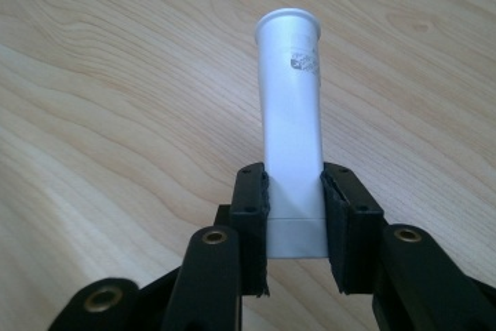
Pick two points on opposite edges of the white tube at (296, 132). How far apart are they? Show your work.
True size: about 1.8 cm
Edges: (264, 134), (319, 132)
Size in the image = sqrt((319 - 264)^2 + (134 - 132)^2) = 55 px
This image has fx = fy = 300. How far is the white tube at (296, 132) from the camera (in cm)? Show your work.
Distance from the camera = focal length * true size / size in the image = 300 * 1.8 / 55 = 9.8 cm
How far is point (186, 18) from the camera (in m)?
0.205
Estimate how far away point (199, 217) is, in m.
0.155
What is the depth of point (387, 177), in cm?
16.0
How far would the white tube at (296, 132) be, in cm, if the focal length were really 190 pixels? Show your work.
Distance from the camera = focal length * true size / size in the image = 190 * 1.8 / 55 = 6.2 cm
